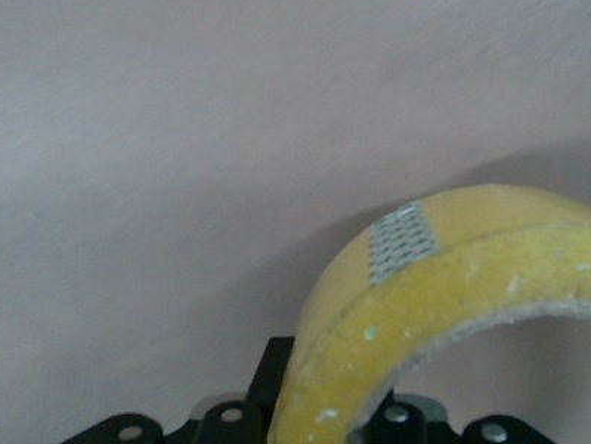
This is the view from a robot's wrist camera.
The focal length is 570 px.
Let me know the depth of the spot at pixel (559, 373). Measure in cm. No need to be exact.
19 cm

At what distance from the camera does the spot at pixel (492, 202) appear? Measure in cm. No need to be exact.
13 cm

Check which of the spot at pixel (64, 348) and the spot at pixel (537, 99) is farther from the camera.
the spot at pixel (64, 348)

